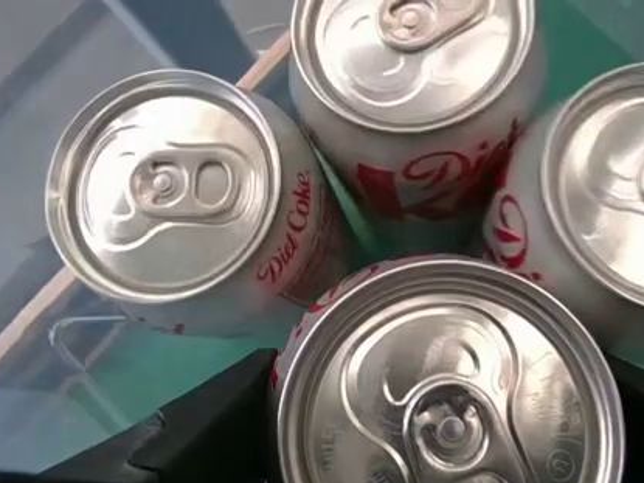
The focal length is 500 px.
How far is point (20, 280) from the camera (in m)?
0.245
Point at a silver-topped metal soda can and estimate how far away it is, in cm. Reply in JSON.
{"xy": [450, 427], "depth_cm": 7.9}
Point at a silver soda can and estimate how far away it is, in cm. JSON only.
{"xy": [199, 230], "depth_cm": 10.6}
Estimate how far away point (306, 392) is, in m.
0.082
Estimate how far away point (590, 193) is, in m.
0.094
